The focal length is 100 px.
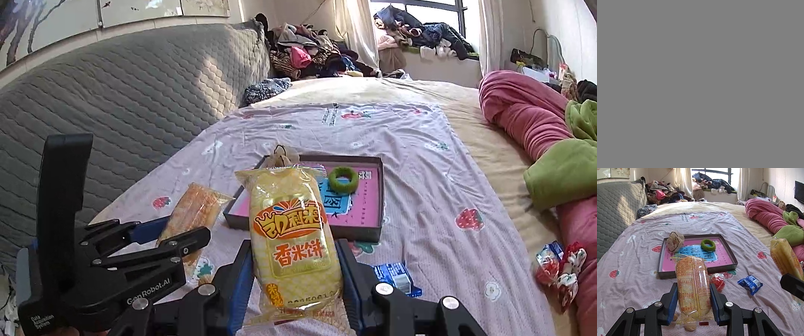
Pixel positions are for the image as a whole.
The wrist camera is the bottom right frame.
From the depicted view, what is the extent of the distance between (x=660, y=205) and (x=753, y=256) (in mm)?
1567

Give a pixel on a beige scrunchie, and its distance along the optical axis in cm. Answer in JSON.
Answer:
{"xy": [674, 242], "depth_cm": 43.7}

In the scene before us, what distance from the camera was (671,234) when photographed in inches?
17.92

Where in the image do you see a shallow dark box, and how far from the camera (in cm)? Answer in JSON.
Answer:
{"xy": [729, 253], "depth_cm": 42.5}

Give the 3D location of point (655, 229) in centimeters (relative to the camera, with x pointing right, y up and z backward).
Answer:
(-30.1, 16.0, -60.8)

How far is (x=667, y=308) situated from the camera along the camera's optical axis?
0.068 m

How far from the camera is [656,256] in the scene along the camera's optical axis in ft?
1.354

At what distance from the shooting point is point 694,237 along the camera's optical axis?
51.0 cm

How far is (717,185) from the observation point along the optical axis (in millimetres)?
2353

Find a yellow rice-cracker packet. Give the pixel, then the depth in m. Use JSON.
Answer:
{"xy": [691, 269], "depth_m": 0.119}

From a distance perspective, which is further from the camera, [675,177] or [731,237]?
[675,177]

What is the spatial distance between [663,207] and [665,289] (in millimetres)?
1356

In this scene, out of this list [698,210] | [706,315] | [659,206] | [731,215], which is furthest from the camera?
[659,206]

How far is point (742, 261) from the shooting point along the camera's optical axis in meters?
0.400

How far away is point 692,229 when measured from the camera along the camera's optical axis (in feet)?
1.958

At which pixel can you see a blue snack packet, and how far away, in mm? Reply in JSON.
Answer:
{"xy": [750, 283], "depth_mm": 280}

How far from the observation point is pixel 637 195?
3.304 feet

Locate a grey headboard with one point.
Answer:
(601, 215)

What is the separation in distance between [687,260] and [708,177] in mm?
3311

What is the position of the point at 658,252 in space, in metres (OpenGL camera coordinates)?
(-0.199, -0.002, -0.436)

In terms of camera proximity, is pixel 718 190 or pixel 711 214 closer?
pixel 711 214

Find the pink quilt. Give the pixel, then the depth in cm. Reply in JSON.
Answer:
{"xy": [772, 218], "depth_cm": 64.3}

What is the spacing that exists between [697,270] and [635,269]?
0.353 meters
